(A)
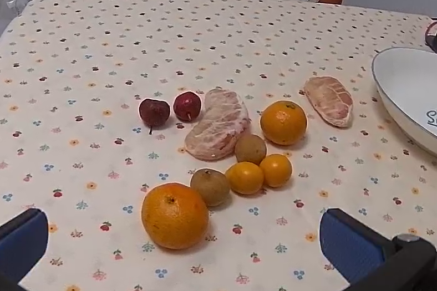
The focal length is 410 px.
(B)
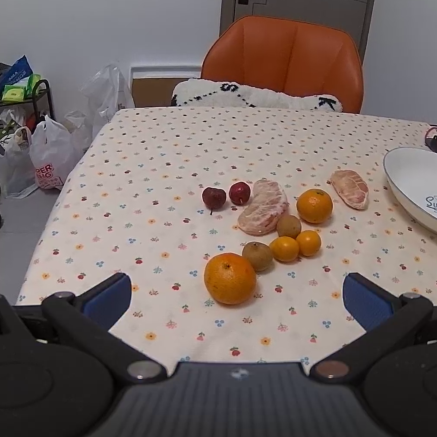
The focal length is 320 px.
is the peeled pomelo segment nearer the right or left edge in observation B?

Right

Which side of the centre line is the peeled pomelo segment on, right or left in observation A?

Right

